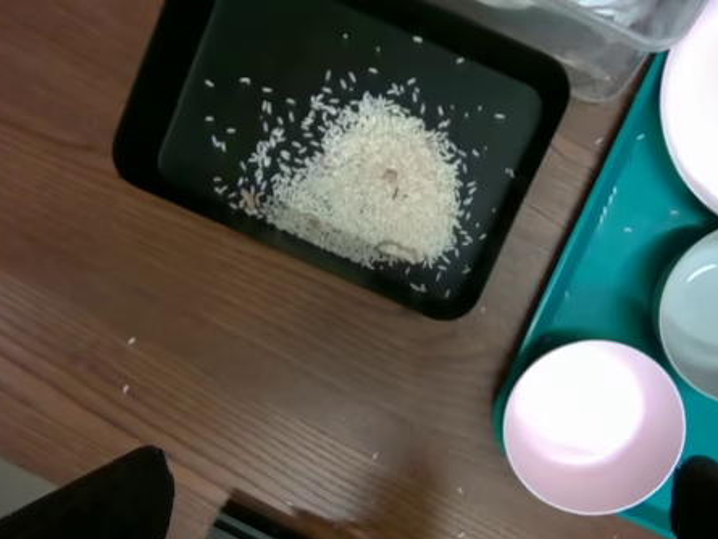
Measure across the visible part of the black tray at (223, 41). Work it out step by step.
True span ~ 27.4 cm
Opposite edges: (152, 37), (521, 200)
Span in the image = sqrt((521 - 152)**2 + (200 - 37)**2) = 403 px
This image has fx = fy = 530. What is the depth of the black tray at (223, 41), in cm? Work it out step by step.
Depth = focal length * true span / span in the image = 530 * 27.4 / 403 = 36.0 cm
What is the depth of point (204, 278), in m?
0.39
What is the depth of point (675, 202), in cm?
37.3
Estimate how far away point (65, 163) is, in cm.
38.8
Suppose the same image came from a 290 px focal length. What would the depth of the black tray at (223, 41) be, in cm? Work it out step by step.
Depth = focal length * true span / span in the image = 290 * 27.4 / 403 = 19.7 cm
